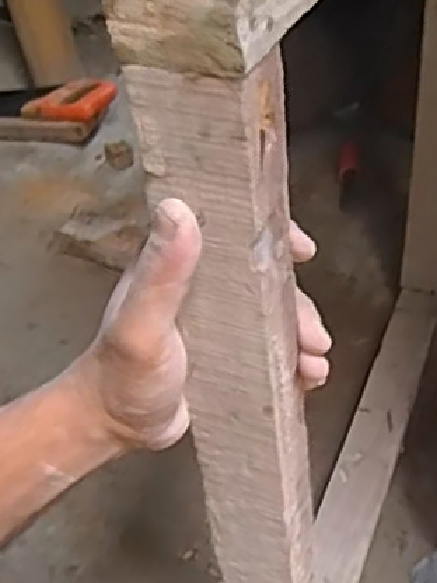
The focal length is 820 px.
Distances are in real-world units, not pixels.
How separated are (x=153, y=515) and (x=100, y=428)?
457 mm

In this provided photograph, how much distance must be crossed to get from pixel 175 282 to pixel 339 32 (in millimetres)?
925

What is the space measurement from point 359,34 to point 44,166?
0.539 m

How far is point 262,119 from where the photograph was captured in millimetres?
319

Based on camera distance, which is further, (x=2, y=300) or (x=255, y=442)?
(x=2, y=300)

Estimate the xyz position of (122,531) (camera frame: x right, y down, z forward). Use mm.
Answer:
(-93, 235, 817)

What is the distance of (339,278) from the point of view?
3.559ft

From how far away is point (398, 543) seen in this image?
77.8cm

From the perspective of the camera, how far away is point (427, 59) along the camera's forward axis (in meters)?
0.790

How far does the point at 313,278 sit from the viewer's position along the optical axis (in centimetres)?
109.3

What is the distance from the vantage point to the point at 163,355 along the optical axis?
0.359 metres

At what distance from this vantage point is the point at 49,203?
1.254 m

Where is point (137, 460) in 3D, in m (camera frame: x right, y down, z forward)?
(-0.083, 0.175, 0.863)

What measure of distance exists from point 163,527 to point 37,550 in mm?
124

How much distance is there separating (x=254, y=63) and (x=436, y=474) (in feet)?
2.053

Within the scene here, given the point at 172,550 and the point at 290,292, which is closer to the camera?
the point at 290,292

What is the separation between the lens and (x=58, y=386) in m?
0.392

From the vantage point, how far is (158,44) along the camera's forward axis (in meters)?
0.296

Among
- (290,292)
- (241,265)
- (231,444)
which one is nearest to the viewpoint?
(241,265)

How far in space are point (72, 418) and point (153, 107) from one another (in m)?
0.153

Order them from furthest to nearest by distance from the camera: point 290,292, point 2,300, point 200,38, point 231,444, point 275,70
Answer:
point 2,300 → point 231,444 → point 290,292 → point 275,70 → point 200,38

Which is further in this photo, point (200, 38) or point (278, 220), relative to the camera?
point (278, 220)

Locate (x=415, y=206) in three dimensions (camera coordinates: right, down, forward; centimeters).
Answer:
(22.0, -9.5, 89.8)
